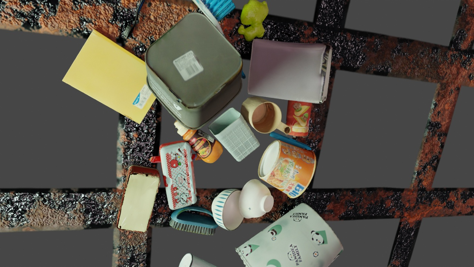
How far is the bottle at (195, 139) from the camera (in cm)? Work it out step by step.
Endpoints: (174, 123), (222, 153)
Physical span ≈ 15.2 cm
Span in pixels = √((222 - 174)² + (153 - 123)²) = 57 px
Focal length ≈ 340 px
Distance = focal length × physical span / span in pixels = 340 × 15.2 / 57 = 90.7 cm
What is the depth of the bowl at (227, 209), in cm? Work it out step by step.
Endpoints: (228, 188), (228, 230)
Physical span ≈ 12.0 cm
Span in pixels = 230 - 188 = 42 px
Distance = focal length × physical span / span in pixels = 340 × 12.0 / 42 = 97.1 cm
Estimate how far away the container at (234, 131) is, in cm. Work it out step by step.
Endpoints: (220, 115), (251, 153)
Physical span ≈ 13.3 cm
Span in pixels = √((251 - 220)² + (153 - 115)²) = 49 px
Distance = focal length × physical span / span in pixels = 340 × 13.3 / 49 = 92.3 cm
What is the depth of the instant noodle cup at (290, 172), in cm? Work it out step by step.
Endpoints: (260, 160), (312, 178)
Physical span ≈ 15.8 cm
Span in pixels = √((312 - 260)² + (178 - 160)²) = 55 px
Distance = focal length × physical span / span in pixels = 340 × 15.8 / 55 = 97.7 cm
